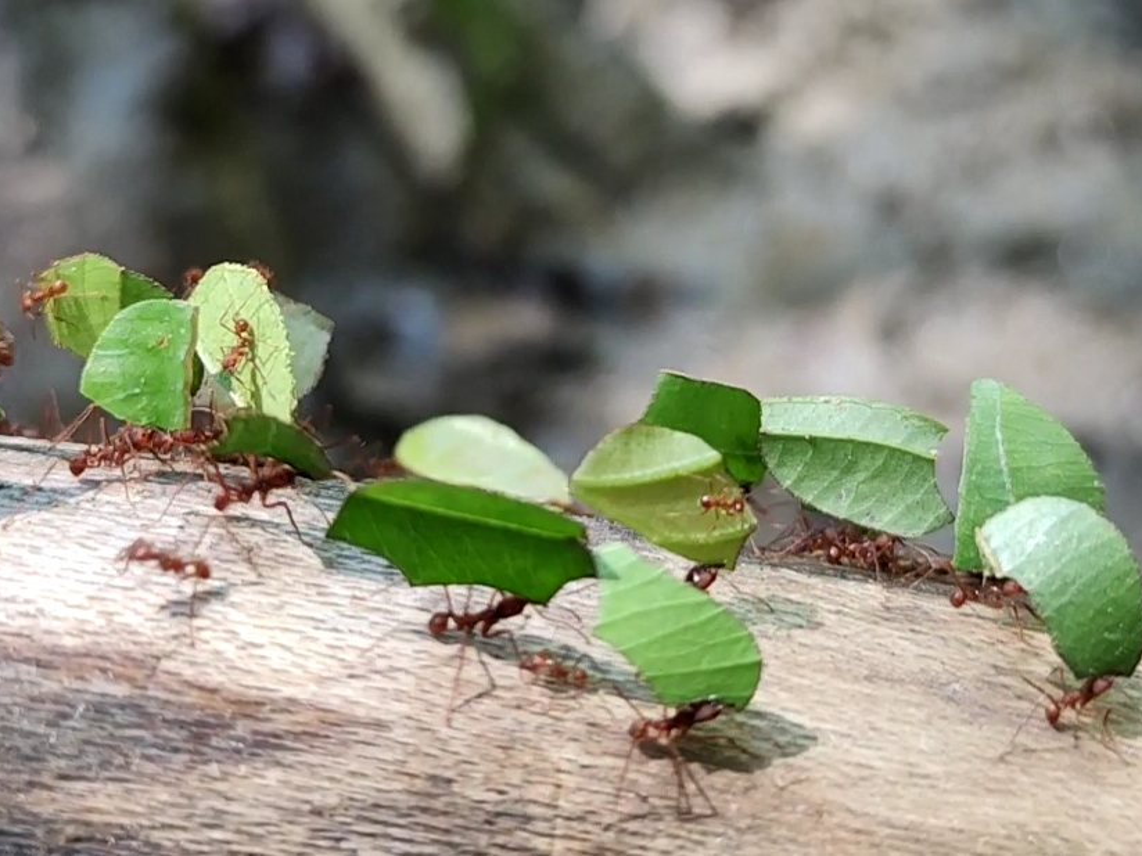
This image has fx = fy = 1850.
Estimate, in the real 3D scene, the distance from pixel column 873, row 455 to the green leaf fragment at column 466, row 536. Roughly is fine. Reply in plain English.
Between pixel column 873, row 455 and the green leaf fragment at column 466, row 536, the distance is 3 centimetres.

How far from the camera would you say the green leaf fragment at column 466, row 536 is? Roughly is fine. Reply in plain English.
In this image, the depth of the green leaf fragment at column 466, row 536 is roughly 10 centimetres.

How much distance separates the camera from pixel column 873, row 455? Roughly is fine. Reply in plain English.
Pixel column 873, row 455 lies at roughly 12 centimetres from the camera.

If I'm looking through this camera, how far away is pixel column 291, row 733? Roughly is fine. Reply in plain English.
The image puts pixel column 291, row 733 at a depth of 10 centimetres.

